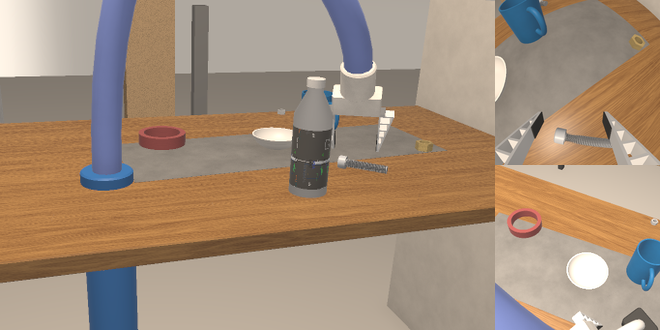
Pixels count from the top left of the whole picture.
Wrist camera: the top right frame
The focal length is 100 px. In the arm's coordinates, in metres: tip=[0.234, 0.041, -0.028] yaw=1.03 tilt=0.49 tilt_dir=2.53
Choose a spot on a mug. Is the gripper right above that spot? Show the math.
Mug: at (522, 17)
Going straight down, the gripper lands at: (573, 115)
Offset right in the image ≈ -0.085 m
Offset up in the image ≈ 0.151 m
Image right, in the arm's axes = (cos(yaw), sin(yaw)) = (cos(1.03), sin(1.03)) = (0.515, 0.857)
Image up, in the arm's axes = (-sin(yaw), cos(yaw)) = (-0.857, 0.515)
Move = offset right × image right + offset up × image up = -0.085 × (0.515, 0.857) + 0.151 × (-0.857, 0.515) = (-0.173, 0.005) m
Goal = tip + move = (0.234, 0.041) + (-0.173, 0.005) = (0.061, 0.046) m
Distance to move = √((-0.173)² + 0.005²) = 0.173 m
Lined up (within 0.02 m)? 0.173 ≥ 0.02, so no
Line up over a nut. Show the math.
Nut: at (635, 44)
Going straight down, the gripper lands at: (573, 115)
Offset right in the image ≈ 0.129 m
Offset up in the image ≈ 0.141 m
Image right, in the arm's axes = (cos(yaw), sin(yaw)) = (cos(1.03), sin(1.03)) = (0.515, 0.857)
Image up, in the arm's axes = (-sin(yaw), cos(yaw)) = (-0.857, 0.515)
Move = offset right × image right + offset up × image up = 0.129 × (0.515, 0.857) + 0.141 × (-0.857, 0.515) = (-0.054, 0.183) m
Goal = tip + move = (0.234, 0.041) + (-0.054, 0.183) = (0.180, 0.224) m
Distance to move = √((-0.054)² + 0.183²) = 0.191 m
Lined up before the move (within 0.02 m)? 0.191 ≥ 0.02, so no
